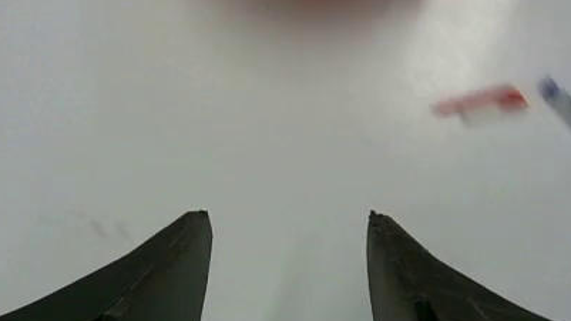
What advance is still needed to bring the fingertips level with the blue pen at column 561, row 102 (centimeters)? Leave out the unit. 13.9
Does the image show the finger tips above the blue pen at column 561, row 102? no
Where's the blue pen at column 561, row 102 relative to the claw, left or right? right
